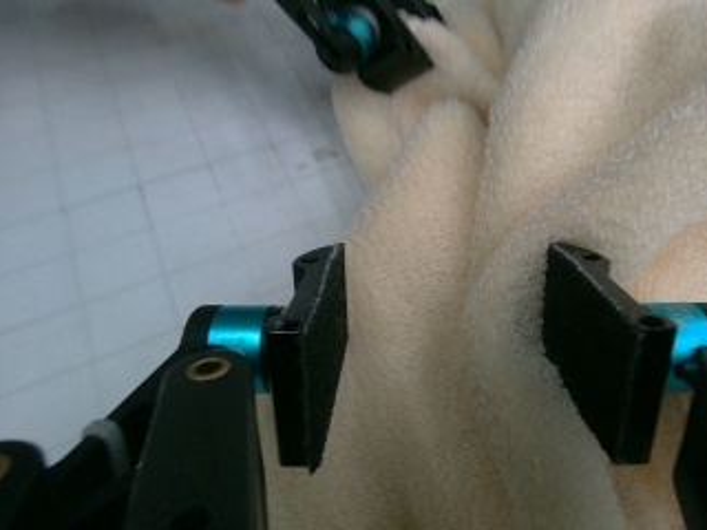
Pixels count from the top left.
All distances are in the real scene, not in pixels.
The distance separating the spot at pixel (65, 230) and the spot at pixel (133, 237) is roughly 2.1 cm.
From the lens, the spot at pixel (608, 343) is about 7.2 cm away.
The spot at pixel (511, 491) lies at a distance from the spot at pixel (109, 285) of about 12.0 cm.
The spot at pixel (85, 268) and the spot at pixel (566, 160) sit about 13.7 cm from each other.
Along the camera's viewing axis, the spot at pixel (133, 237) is 15.3 cm out.
